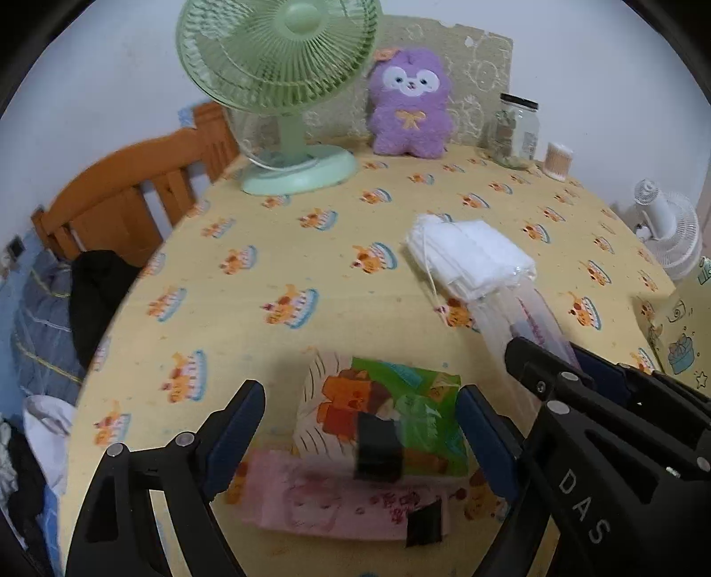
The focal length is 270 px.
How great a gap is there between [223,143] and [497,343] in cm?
56.9

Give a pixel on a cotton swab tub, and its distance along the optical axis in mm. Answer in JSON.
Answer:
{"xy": [559, 159], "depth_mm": 359}

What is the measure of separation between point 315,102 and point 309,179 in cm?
10.3

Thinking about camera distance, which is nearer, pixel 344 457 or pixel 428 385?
pixel 344 457

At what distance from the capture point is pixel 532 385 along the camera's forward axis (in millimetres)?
89

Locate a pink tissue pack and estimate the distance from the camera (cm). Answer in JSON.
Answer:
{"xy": [337, 502], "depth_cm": 9.8}

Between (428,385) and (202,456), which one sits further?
(428,385)

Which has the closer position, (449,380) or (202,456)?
(202,456)

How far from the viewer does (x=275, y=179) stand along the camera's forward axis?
31.2 centimetres

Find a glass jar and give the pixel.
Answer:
(515, 130)

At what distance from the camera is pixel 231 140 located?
1.423 ft

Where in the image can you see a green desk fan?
[284,66]

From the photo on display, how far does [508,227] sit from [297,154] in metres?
0.287

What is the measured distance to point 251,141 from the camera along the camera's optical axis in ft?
1.508

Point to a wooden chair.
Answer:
(124, 191)

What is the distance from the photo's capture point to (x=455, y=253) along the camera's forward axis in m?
0.172

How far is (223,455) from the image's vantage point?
6.8cm

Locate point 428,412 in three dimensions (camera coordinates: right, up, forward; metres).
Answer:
(0.028, -0.041, 0.103)

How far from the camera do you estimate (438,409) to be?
0.341 feet

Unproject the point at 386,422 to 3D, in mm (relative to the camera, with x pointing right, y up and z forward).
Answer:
(11, -43, 100)

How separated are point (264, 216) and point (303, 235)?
6.9cm

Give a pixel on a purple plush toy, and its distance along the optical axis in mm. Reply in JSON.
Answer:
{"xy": [411, 104], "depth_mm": 333}

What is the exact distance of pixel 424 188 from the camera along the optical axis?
0.308m
